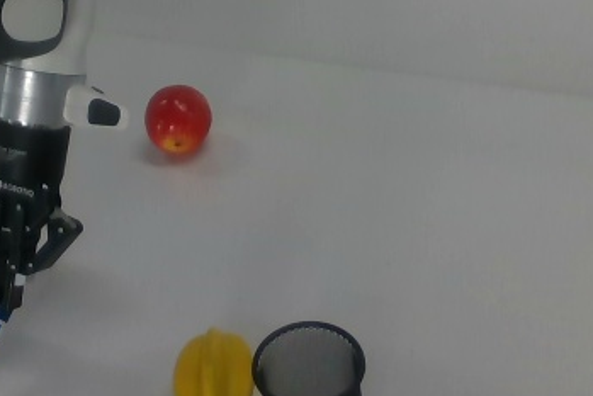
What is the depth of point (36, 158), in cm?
92.2
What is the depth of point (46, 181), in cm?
93.2
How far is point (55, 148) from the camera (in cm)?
93.3
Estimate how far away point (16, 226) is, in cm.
94.2
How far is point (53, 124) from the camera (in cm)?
93.3
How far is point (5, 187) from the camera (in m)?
0.952
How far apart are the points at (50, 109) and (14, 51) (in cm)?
8.3
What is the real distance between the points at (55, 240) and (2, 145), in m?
0.098
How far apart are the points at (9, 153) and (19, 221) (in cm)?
6.7
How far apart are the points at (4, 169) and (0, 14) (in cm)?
16.6
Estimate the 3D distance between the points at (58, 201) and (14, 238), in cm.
5.2
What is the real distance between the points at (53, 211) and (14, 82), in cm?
12.6
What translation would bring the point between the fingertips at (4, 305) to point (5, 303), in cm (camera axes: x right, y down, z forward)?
0.5, -0.4, -1.4
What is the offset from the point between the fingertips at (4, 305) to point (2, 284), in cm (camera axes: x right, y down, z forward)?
-0.2, -1.8, 0.4
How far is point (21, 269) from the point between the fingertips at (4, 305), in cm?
4.8
